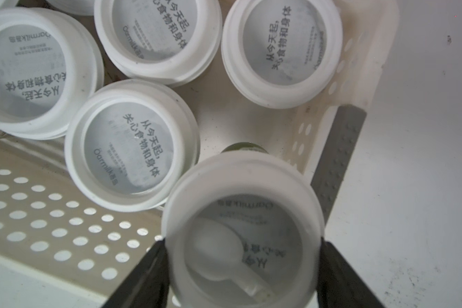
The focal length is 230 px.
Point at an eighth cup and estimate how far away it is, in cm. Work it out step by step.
Pixel: (228, 188)
Opposite edges: (164, 239), (321, 239)
Span in the image = 321 - 164 = 157 px
Real span ~ 5.7 cm
Depth = focal length * real span / span in the image = 230 * 5.7 / 157 = 8.4 cm
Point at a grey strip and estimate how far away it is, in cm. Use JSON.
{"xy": [339, 149], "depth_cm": 13.0}
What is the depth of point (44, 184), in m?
0.193
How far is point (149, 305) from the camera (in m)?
0.076
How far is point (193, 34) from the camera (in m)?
0.134
